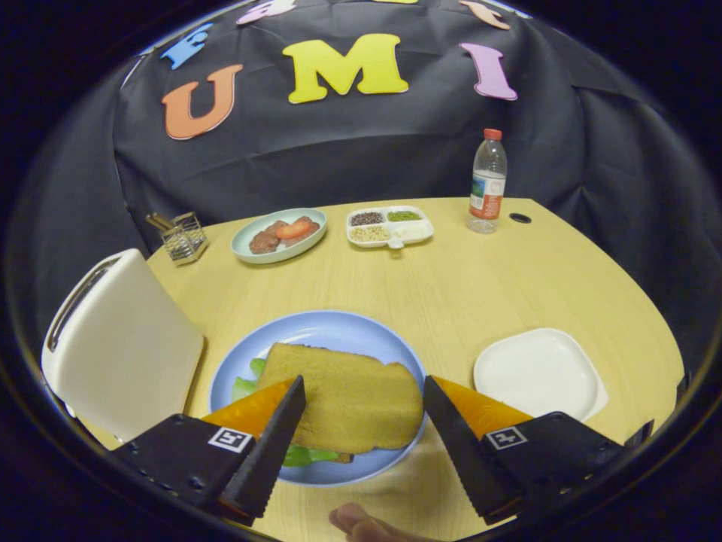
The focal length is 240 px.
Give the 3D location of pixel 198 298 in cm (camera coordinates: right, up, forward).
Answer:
(-27.6, -5.1, 34.2)

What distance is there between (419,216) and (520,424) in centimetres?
48.0

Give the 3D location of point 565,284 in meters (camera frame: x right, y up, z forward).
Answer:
(0.332, -0.024, 0.289)

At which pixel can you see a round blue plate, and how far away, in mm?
[328,330], 256 mm

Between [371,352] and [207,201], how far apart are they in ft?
2.551

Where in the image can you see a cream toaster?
(120, 349)

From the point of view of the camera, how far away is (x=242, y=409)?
0.090 meters

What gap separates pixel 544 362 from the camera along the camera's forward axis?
18.3 cm

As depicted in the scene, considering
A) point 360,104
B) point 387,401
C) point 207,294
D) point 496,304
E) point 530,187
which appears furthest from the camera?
point 530,187

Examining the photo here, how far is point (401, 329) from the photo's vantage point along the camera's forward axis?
26.6 cm

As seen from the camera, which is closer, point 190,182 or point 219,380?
point 219,380

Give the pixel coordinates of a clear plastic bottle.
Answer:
[486, 182]

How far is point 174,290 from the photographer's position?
36.9cm

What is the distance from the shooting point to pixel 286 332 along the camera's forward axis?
24.7 centimetres

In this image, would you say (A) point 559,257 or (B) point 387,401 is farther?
(A) point 559,257

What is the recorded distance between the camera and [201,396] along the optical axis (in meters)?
0.190

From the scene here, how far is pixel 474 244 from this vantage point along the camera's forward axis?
41.1 cm

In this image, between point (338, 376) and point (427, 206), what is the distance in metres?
0.523

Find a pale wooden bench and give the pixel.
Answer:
(455, 293)

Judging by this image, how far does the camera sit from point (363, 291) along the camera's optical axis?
0.331 metres

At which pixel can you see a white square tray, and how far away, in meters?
(538,373), 0.174 meters

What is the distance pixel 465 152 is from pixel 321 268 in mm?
639
